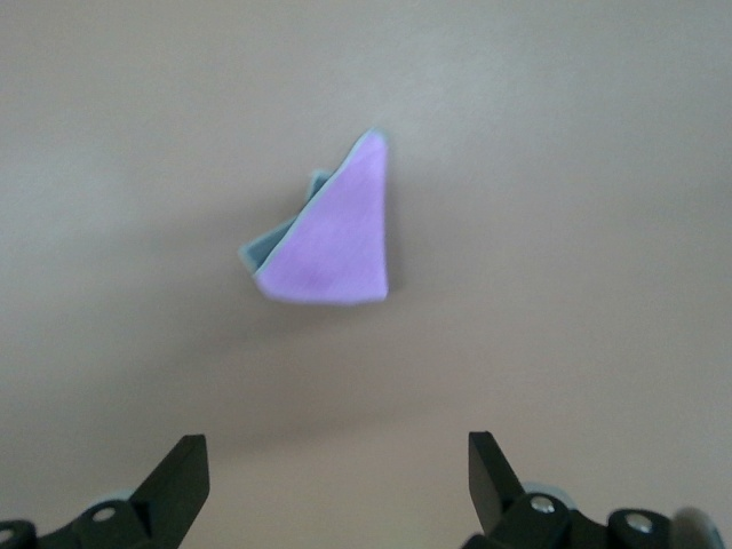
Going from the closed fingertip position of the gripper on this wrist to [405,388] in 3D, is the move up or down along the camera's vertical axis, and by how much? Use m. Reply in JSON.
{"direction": "down", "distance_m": 0.074}

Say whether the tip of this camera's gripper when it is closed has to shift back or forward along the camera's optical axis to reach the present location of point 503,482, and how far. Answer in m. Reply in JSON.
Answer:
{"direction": "back", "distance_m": 0.049}

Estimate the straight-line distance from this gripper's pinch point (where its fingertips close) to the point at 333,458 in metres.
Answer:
0.422

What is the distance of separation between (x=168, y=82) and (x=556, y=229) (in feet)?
1.407

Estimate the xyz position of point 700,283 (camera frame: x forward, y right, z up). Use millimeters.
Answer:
(499, 378, -8)

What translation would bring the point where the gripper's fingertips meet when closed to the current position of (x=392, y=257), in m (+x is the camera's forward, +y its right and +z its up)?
(0.323, 0.037, 0.080)

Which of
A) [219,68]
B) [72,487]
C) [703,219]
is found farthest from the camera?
[72,487]

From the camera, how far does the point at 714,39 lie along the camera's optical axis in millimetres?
433

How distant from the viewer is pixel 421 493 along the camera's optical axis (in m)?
0.566

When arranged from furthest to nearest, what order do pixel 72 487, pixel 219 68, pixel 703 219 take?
pixel 72 487 → pixel 703 219 → pixel 219 68

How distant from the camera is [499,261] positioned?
489 millimetres

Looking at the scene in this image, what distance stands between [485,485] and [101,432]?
55.9 centimetres

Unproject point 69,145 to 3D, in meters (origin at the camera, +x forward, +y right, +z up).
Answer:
(0.449, -0.307, 0.134)

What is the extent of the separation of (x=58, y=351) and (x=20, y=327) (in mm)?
49

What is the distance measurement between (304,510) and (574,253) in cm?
45.9

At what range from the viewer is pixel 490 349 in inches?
20.32

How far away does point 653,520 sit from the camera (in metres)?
0.092

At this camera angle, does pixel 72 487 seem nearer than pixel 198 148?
No

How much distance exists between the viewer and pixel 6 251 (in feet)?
1.560

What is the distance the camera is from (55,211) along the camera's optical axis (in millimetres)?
466

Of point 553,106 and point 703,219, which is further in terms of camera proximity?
point 703,219

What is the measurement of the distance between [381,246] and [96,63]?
0.335m

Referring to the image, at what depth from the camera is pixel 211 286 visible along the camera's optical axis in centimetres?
49.0

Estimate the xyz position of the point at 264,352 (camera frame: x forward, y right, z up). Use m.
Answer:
(0.511, -0.120, -0.088)

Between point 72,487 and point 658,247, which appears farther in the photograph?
point 72,487

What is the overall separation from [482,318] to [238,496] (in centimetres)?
38.1

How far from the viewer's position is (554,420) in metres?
0.543
